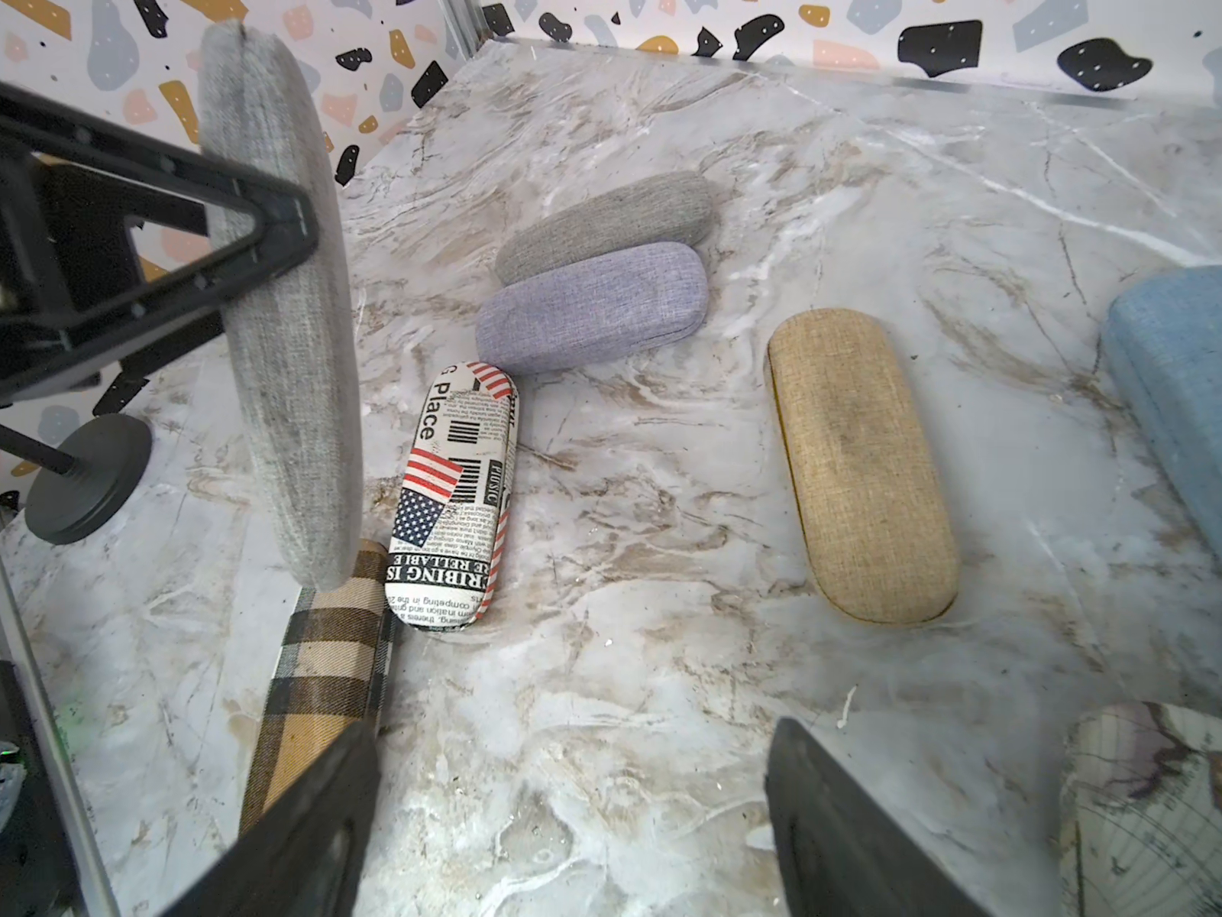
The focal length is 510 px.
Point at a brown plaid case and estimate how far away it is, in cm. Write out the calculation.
Location: (325, 692)
Edge pixels: (272, 678), (381, 703)
Size in pixels = √((381 - 272)² + (703 - 678)²) = 112 px
Physical size ≈ 6.1 cm
Distance = focal length · physical size / size in pixels = 510 · 6.1 / 112 = 27.8 cm
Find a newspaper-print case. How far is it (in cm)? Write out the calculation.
Location: (447, 539)
Edge pixels: (433, 629), (476, 362)
Size in pixels = √((476 - 433)² + (629 - 362)²) = 270 px
Physical size ≈ 15.6 cm
Distance = focal length · physical size / size in pixels = 510 · 15.6 / 270 = 29.5 cm
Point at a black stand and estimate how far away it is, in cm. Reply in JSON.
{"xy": [91, 472], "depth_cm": 43.9}
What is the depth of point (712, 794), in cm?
22.5
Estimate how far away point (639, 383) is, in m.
0.333
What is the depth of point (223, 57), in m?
0.131
